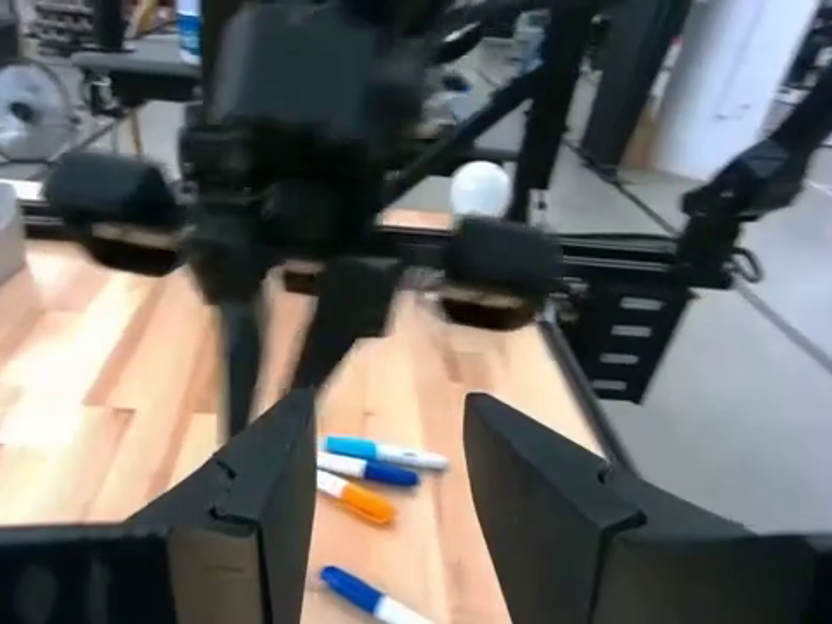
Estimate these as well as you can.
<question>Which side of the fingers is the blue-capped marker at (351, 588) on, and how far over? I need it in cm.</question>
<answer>Left by 0.8 cm</answer>
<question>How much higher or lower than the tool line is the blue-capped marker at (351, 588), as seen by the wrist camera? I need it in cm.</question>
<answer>Down by 19.2 cm</answer>
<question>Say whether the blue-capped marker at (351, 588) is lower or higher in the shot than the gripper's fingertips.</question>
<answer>Lower</answer>
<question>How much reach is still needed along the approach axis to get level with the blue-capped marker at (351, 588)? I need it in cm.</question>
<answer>Approximately 14.4 cm</answer>
